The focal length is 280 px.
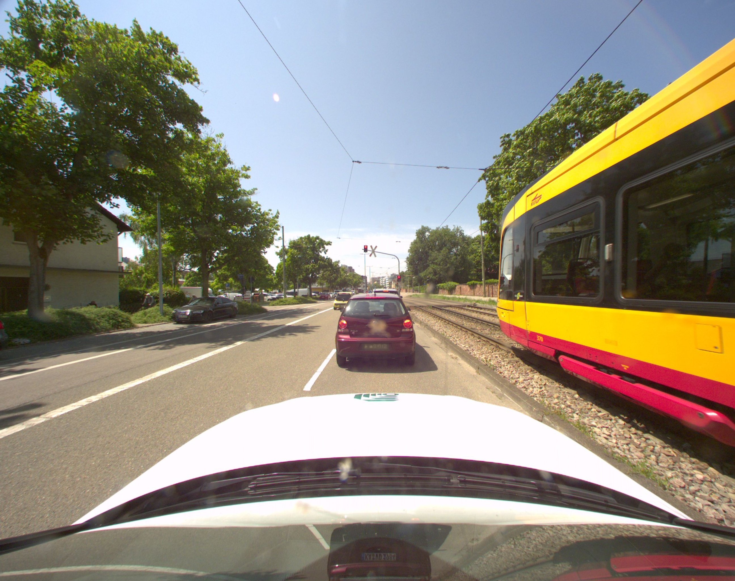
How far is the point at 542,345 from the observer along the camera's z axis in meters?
4.57

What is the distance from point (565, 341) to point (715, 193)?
2.29 m

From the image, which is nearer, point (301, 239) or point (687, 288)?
point (687, 288)

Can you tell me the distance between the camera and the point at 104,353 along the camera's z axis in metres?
7.62

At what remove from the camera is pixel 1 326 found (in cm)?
725

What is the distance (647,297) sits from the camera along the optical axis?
268 centimetres

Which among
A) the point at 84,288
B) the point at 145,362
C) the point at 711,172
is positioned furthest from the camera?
the point at 84,288

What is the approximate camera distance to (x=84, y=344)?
9.55 meters

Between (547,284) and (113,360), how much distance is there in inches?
370

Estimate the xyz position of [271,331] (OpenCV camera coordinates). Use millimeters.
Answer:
(-3786, 1595, 10335)

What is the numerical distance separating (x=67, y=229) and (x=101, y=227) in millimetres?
1592

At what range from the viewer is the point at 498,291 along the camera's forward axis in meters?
6.17

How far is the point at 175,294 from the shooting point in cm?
2190

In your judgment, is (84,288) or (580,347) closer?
(580,347)

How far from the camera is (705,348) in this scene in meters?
2.22

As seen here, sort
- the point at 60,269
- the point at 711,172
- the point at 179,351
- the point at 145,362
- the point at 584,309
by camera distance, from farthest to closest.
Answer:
the point at 60,269 > the point at 179,351 > the point at 145,362 > the point at 584,309 > the point at 711,172

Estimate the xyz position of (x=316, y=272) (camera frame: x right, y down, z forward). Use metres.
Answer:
(-10.33, -3.05, 50.70)

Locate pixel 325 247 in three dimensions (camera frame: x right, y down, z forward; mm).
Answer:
(-9333, -7948, 53905)

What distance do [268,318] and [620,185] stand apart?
56.4 ft

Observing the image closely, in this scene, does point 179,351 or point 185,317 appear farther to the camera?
point 185,317

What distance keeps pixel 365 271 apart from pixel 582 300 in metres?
62.3

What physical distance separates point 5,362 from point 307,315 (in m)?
11.9

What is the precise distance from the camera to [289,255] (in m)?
39.5
